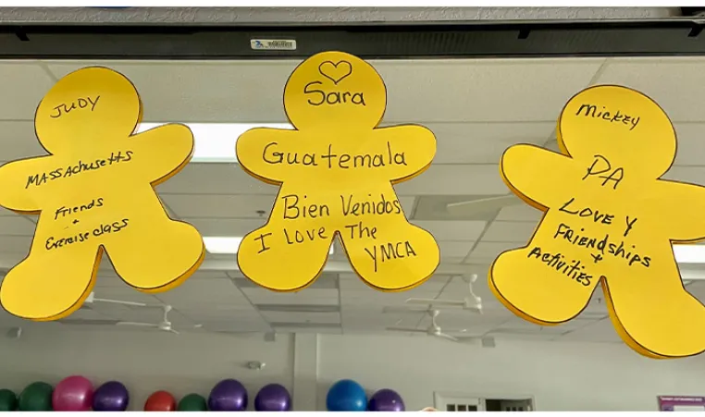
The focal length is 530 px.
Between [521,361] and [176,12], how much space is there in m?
6.55

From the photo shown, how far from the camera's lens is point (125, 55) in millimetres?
1044

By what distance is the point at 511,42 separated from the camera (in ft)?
3.29

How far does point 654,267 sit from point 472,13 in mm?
554

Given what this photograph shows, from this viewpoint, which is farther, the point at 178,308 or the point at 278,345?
the point at 278,345

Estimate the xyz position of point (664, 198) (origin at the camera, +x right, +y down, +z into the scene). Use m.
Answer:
(0.49, -0.02, 0.83)

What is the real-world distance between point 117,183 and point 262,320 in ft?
17.5

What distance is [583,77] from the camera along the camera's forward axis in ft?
5.58

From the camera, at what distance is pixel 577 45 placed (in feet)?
3.34

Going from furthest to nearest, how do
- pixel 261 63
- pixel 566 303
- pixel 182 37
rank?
pixel 261 63 → pixel 182 37 → pixel 566 303

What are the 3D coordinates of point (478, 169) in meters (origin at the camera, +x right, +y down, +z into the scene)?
(0.57, -0.18, 2.39)

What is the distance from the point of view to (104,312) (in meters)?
5.47

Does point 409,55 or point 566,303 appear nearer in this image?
point 566,303

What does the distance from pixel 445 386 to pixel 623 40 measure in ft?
19.9

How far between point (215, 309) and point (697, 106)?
4537mm

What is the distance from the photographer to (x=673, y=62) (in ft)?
5.39

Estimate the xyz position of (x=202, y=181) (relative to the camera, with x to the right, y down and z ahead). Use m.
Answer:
(-0.71, -0.13, 2.52)

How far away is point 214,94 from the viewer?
1.82 m

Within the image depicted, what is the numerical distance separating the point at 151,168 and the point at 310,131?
0.26m

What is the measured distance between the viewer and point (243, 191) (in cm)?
264

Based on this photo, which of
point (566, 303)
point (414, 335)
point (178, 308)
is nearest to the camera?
point (566, 303)

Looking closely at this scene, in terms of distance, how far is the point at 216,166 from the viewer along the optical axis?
2379 millimetres

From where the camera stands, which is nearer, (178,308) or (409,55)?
(409,55)
